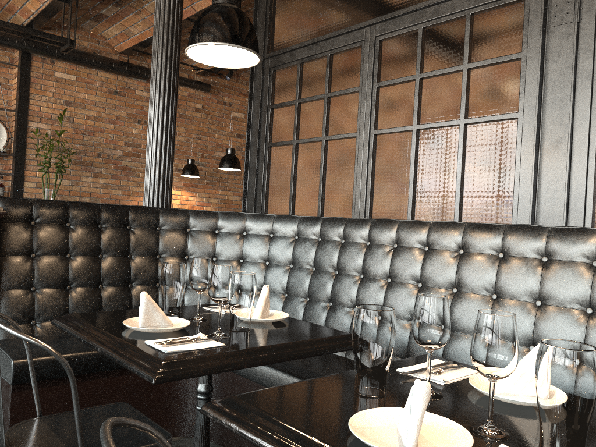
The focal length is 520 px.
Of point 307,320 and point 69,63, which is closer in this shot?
point 307,320

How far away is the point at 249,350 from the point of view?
160 cm

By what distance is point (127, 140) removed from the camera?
7649mm

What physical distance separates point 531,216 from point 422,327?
153 centimetres

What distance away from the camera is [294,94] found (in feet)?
12.8

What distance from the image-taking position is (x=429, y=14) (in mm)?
2989

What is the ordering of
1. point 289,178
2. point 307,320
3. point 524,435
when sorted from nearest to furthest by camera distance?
point 524,435 → point 307,320 → point 289,178

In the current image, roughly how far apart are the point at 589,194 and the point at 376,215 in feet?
4.06

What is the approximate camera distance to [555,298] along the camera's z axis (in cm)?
194

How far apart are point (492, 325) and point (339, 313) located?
1718 millimetres

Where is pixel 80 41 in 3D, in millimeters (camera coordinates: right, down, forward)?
(-3017, -2526, 7144)

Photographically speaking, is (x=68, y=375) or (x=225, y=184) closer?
(x=68, y=375)

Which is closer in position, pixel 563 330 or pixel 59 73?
pixel 563 330

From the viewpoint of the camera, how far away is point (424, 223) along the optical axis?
247cm

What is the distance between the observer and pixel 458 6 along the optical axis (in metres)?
2.85

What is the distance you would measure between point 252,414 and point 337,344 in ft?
2.55

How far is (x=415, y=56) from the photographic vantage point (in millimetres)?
3079

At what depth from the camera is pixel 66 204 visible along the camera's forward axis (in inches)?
113

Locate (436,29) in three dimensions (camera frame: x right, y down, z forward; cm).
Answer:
(80, -112, 298)

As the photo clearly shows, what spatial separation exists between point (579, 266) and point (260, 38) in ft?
10.4

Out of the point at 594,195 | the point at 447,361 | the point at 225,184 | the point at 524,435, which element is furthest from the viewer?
the point at 225,184

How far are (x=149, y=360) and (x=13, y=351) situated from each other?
1230 mm

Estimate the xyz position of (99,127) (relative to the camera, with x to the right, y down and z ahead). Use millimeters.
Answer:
(-2836, -1378, 7386)
